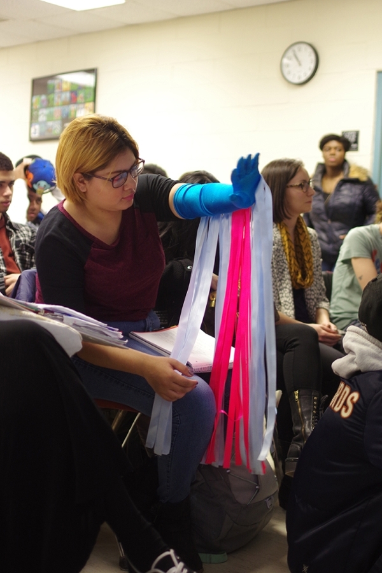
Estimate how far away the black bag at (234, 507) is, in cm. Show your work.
Edges: (232, 463), (232, 551)
Physical span ≈ 23.7 cm
Span in pixels = 551 - 463 = 88 px
Focal length ≈ 610 px
Depth = focal length × physical span / span in pixels = 610 × 23.7 / 88 = 164.3 cm
